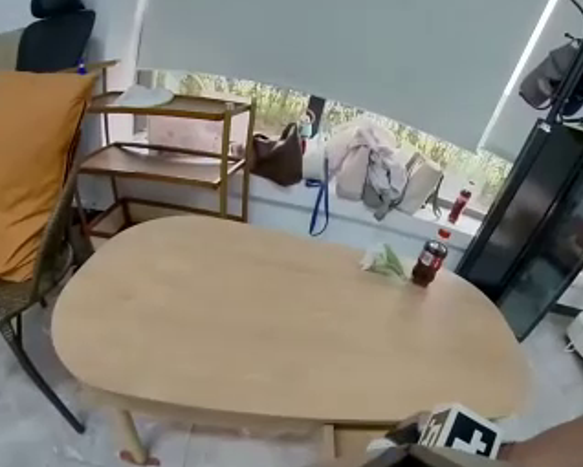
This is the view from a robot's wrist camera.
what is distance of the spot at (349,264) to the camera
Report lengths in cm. 67.4
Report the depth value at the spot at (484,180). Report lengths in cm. 137.5
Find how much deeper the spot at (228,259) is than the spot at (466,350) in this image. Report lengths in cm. 18.5
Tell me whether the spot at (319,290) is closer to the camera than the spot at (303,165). Yes.
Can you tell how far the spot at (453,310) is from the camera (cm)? 56.4
